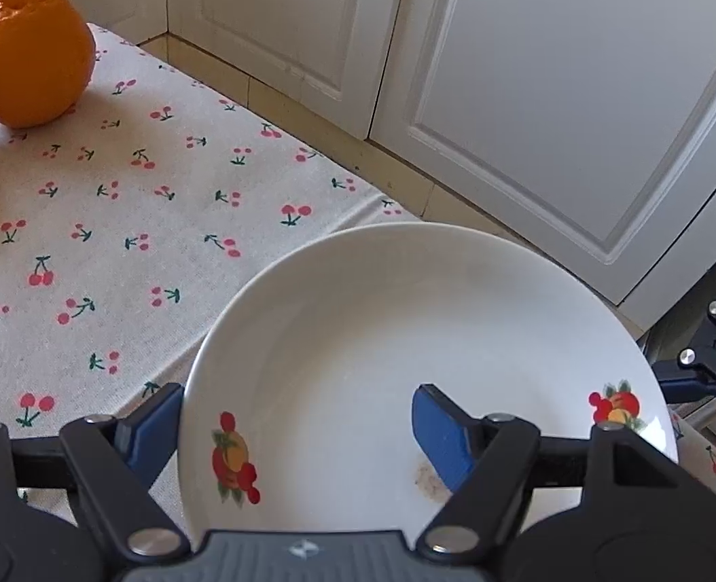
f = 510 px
What's the distance from my viewpoint to pixel (181, 143) (millimeters)? About 259 millimetres
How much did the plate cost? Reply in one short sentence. I can't tell the plate's price from the photo.
delta depth pixel (147, 88) vs pixel (180, 316) (millimeters)? About 82 millimetres
How far is pixel (314, 368) from the cloth-covered counter at (38, 238) (millimeters)? About 148 millimetres
Does the cloth-covered counter at (38, 238) lie beyond 80 millimetres of the camera? True or false? True
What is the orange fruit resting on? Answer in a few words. A white cloth with a cherry print
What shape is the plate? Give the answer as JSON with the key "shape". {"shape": "round"}
